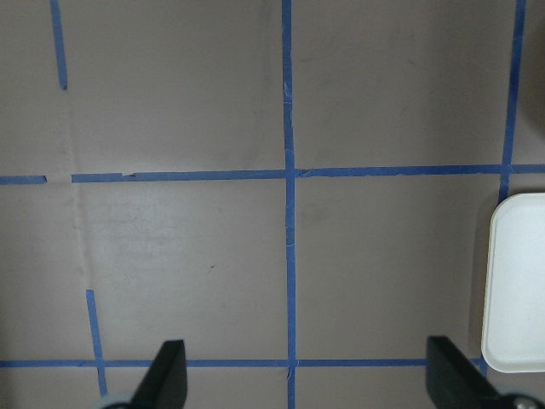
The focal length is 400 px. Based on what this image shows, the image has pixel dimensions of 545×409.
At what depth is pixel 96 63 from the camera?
0.43 m

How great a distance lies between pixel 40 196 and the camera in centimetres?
46.2

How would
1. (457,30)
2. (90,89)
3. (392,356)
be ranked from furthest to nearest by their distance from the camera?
1. (392,356)
2. (90,89)
3. (457,30)

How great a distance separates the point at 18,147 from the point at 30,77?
0.266 ft

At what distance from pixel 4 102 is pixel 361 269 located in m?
0.45

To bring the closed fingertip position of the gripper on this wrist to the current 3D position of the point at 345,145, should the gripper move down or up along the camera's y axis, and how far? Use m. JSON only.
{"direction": "up", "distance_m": 0.123}

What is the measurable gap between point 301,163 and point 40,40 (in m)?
0.31

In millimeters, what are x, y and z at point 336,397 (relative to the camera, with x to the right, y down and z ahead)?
(80, 248, 508)

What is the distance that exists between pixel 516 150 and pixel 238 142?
30.4 centimetres

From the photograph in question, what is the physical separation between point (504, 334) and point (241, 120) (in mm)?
405

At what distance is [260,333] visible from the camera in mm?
492

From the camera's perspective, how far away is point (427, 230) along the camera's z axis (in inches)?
17.92

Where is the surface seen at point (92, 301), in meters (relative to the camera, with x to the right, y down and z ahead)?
(-0.225, 0.120, 0.490)

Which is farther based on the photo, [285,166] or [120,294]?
[120,294]

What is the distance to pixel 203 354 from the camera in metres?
0.50

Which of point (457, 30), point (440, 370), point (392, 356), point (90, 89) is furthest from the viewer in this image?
point (392, 356)

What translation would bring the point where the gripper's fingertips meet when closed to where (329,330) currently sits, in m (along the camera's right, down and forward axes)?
(0.057, 0.097, 0.327)

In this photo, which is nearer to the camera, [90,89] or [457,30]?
[457,30]

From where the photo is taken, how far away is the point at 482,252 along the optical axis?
45.9cm

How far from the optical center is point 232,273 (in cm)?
47.5

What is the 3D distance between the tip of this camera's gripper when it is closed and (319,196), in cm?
30.1

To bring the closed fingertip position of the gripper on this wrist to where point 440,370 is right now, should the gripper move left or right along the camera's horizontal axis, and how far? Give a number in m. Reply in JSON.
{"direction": "right", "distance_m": 0.044}

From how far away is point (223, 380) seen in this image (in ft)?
1.67

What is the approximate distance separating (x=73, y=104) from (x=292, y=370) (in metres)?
0.41

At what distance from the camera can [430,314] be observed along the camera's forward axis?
1.570ft

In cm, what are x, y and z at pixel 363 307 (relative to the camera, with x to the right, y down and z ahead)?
(10.7, 12.4, 47.9)

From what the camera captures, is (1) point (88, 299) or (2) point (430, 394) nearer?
(2) point (430, 394)
